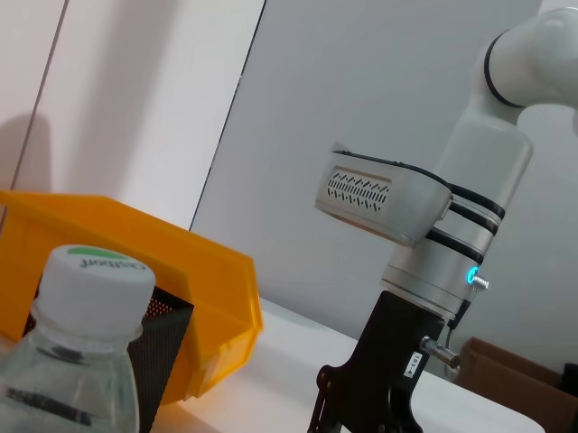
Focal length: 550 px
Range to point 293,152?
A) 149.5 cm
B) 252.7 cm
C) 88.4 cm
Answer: C)
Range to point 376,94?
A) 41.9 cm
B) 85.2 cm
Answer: B)
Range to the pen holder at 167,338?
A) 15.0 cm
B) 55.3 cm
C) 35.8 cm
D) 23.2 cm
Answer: C)
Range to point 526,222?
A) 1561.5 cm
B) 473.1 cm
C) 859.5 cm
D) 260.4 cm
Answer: D)
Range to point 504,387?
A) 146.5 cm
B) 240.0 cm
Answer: B)
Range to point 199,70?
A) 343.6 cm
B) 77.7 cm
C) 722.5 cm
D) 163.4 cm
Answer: B)
